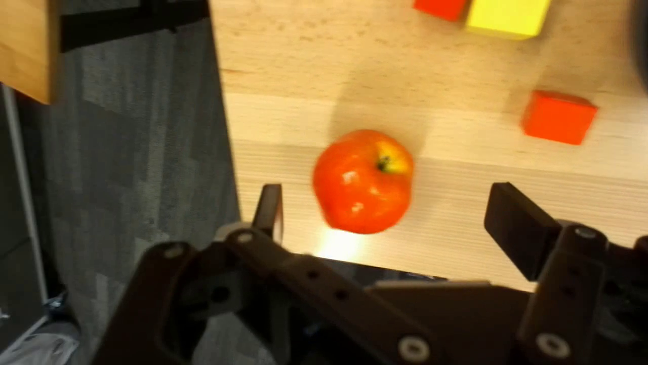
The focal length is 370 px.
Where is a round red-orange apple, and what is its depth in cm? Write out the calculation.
Pixel: (363, 183)
Endpoints: (358, 233), (366, 129)
Size in pixels = √((366 - 358)² + (233 - 129)²) = 104 px
Physical size ≈ 7.6 cm
Distance from the camera = focal length × physical size / size in pixels = 370 × 7.6 / 104 = 27.0 cm
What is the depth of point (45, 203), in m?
1.79
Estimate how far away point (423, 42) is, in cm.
26.6
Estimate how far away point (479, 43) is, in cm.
25.7
